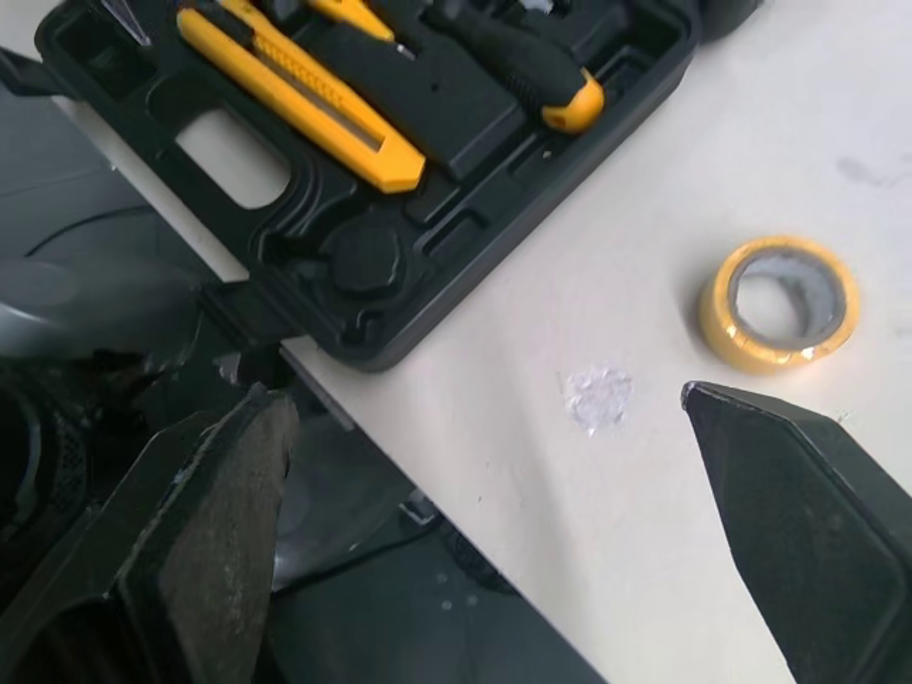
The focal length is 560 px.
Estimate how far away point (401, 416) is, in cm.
19.2
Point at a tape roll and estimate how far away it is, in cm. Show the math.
Location: (818, 281)
Endpoints: (761, 238), (794, 365)
Apparent size = √((794 − 761)² + (365 − 238)²) = 131 px
Physical size ≈ 4.2 cm
Distance = focal length × physical size / apparent size = 560 × 4.2 / 131 = 18.0 cm
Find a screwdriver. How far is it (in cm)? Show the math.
Location: (533, 67)
Endpoints: (499, 77), (535, 35)
Apparent size = √((535 − 499)² + (77 − 35)²) = 55 px
Physical size ≈ 2.0 cm
Distance = focal length × physical size / apparent size = 560 × 2.0 / 55 = 20.4 cm
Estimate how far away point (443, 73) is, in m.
0.209
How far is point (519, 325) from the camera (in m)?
0.197
